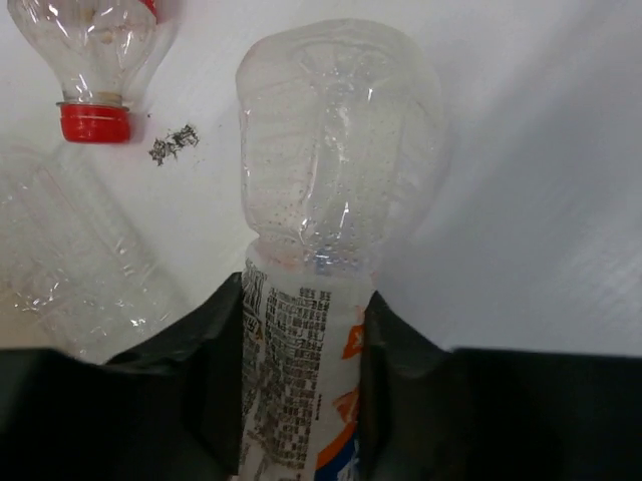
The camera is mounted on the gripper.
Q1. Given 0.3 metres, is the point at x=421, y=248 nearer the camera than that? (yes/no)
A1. yes

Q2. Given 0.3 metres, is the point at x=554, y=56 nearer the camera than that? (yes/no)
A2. yes

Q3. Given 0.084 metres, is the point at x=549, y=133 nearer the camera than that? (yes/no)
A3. no

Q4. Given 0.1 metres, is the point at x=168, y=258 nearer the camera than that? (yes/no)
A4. no

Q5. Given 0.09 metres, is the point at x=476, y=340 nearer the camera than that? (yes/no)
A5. no

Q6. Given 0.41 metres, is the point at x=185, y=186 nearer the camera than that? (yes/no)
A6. yes

